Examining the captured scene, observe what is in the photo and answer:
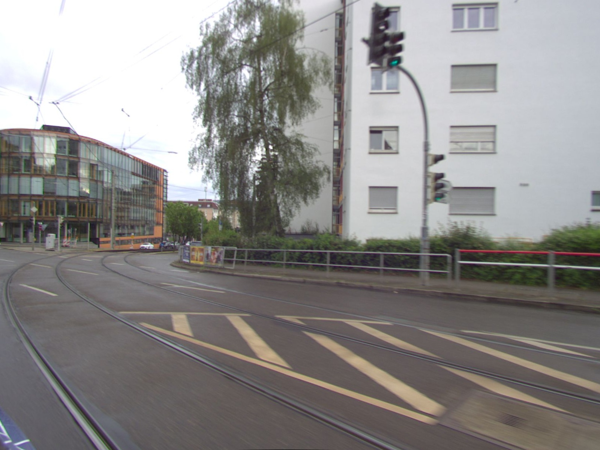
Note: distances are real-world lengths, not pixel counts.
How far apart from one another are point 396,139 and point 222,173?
1027 cm

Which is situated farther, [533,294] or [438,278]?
[438,278]

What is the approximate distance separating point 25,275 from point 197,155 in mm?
11318

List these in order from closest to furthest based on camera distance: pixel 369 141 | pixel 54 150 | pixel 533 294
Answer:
1. pixel 533 294
2. pixel 369 141
3. pixel 54 150

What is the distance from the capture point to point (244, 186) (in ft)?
71.0

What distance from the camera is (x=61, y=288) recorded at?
9337 millimetres

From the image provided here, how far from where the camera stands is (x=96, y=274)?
43.2 ft

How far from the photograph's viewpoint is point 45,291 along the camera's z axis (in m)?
8.89

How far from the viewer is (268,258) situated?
14.6 meters

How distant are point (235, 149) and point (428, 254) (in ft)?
37.8

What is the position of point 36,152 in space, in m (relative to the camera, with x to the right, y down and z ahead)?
(-40.32, -10.80, 55.99)

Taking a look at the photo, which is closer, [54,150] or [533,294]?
[533,294]

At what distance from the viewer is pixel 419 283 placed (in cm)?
1068

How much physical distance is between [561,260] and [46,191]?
2583 inches

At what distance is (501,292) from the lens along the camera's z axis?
29.9 ft

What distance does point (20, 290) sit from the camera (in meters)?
8.88

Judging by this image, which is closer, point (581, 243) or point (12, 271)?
point (581, 243)

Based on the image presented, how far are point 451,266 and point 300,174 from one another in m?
10.4

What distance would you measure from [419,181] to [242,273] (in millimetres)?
9088

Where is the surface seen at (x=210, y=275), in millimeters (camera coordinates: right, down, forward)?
(-3315, 1805, 13732)

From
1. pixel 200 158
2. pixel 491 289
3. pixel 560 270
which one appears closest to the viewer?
pixel 491 289

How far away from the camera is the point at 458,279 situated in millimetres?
11106

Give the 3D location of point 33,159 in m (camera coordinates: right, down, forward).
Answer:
(-40.75, -9.70, 56.03)
